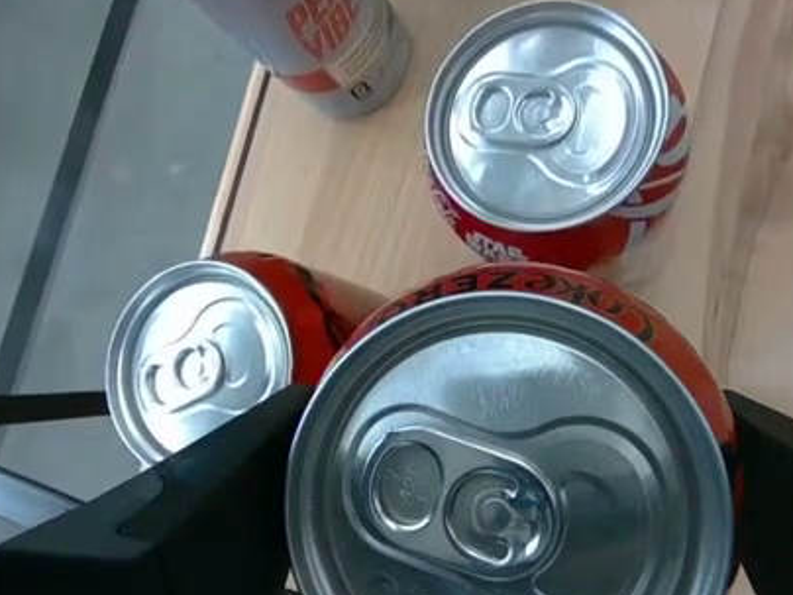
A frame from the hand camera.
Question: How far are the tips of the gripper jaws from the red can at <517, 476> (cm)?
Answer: 3

